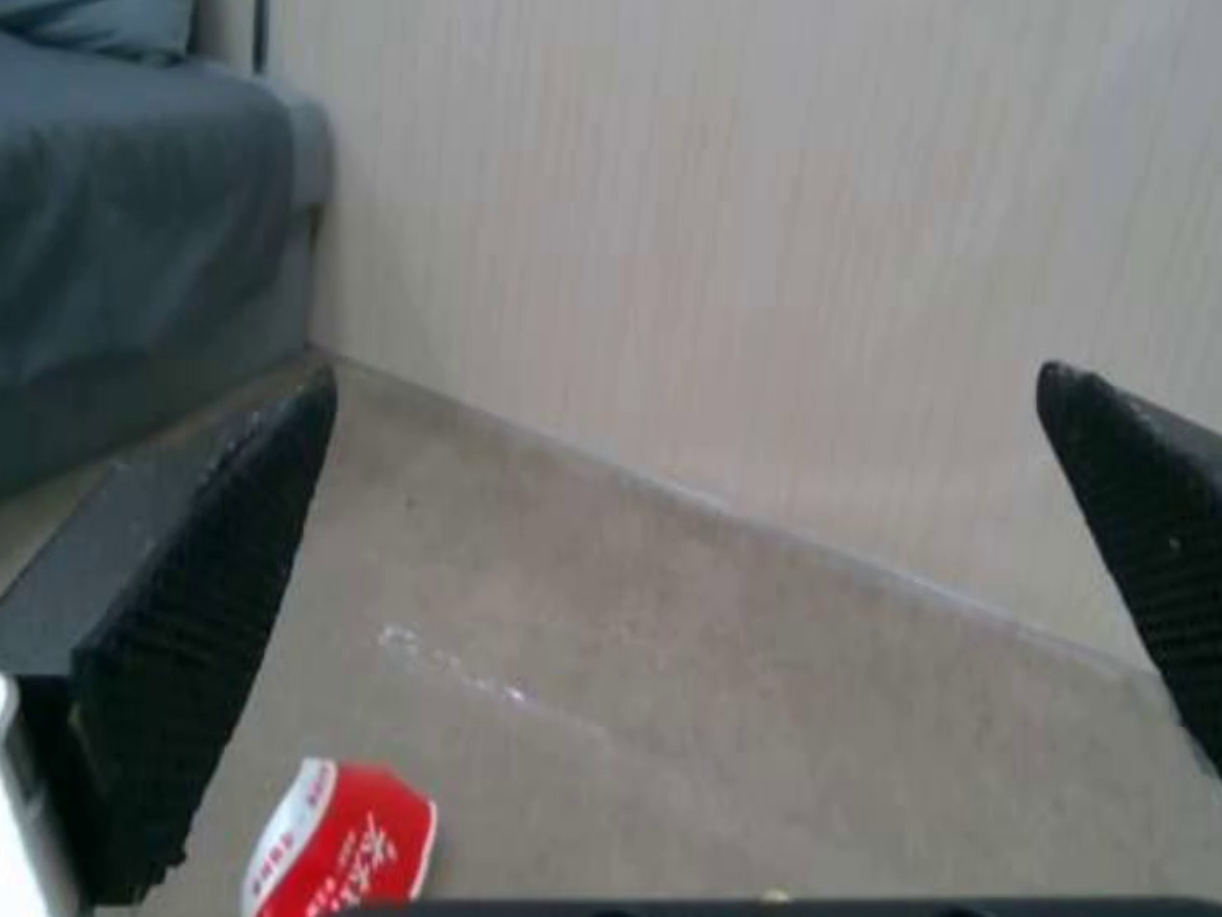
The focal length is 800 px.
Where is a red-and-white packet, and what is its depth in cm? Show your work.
Pixel: (340, 850)
Edges: (253, 852), (422, 887)
Size in the image = sqrt((422 - 253)^2 + (887 - 852)^2) = 173 px
True size ≈ 11.0 cm
Depth = focal length * true size / size in the image = 800 * 11.0 / 173 = 50.9 cm
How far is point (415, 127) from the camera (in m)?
1.075
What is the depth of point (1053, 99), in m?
0.840
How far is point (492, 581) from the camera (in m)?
0.843
